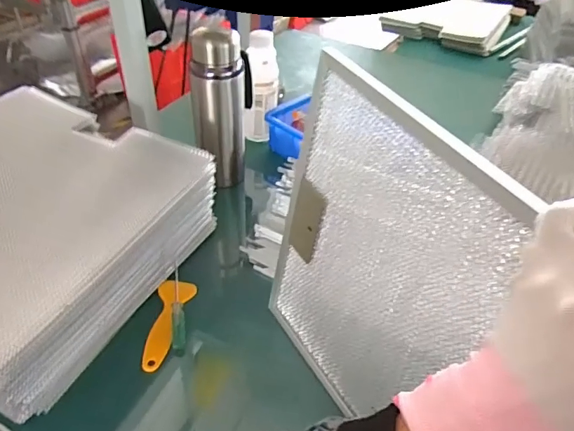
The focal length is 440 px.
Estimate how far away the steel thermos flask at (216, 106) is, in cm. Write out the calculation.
Edge pixels: (221, 27), (221, 188)
Physical span across the line of sight ≈ 25.8 cm
Apparent span = 188 - 27 = 161 px
Distance from the camera = focal length × physical span / apparent span = 440 × 25.8 / 161 = 70.5 cm
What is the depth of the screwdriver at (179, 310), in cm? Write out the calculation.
Edge pixels: (177, 266), (175, 354)
Physical span across the line of sight ≈ 10.8 cm
Apparent span = √((177 - 175)² + (354 - 266)²) = 88 px
Distance from the camera = focal length × physical span / apparent span = 440 × 10.8 / 88 = 54.0 cm
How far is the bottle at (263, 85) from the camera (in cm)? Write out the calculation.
Edge pixels: (264, 30), (260, 142)
Physical span across the line of sight ≈ 20.4 cm
Apparent span = √((264 - 260)² + (142 - 30)²) = 112 px
Distance from the camera = focal length × physical span / apparent span = 440 × 20.4 / 112 = 80.1 cm
